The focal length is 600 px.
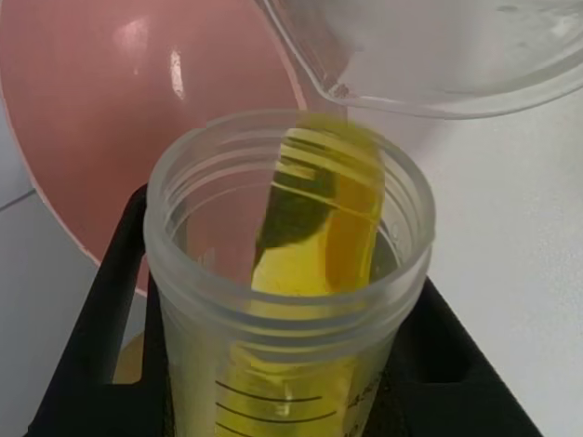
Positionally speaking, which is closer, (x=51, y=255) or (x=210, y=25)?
(x=210, y=25)

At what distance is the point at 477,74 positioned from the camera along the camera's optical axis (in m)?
0.225

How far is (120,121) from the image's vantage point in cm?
27.4

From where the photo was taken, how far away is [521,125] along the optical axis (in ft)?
0.738

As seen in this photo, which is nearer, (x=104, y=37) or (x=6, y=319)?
(x=104, y=37)

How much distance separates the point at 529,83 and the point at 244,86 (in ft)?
0.366

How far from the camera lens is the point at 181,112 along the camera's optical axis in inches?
11.07

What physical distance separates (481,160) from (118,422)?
19.7 cm

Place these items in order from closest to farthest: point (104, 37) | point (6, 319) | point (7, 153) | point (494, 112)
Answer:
point (494, 112), point (104, 37), point (7, 153), point (6, 319)

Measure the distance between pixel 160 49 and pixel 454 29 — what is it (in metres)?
0.126

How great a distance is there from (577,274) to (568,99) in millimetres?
67

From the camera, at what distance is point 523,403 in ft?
0.915

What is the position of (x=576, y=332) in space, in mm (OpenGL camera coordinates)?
(109, -44, -251)

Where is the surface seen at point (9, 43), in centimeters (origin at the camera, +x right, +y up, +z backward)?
(-11.2, 7.0, -22.6)

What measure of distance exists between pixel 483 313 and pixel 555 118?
90mm

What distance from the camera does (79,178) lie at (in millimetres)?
264

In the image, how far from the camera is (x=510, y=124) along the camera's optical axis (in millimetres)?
227

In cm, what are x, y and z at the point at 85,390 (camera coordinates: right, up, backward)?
(-2.6, -2.2, -7.3)

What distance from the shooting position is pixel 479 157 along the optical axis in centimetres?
23.8

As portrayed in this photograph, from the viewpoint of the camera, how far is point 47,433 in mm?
67

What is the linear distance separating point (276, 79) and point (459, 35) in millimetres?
73

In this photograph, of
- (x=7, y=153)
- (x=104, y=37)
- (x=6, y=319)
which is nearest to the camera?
(x=104, y=37)

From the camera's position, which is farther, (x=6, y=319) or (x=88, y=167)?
(x=6, y=319)
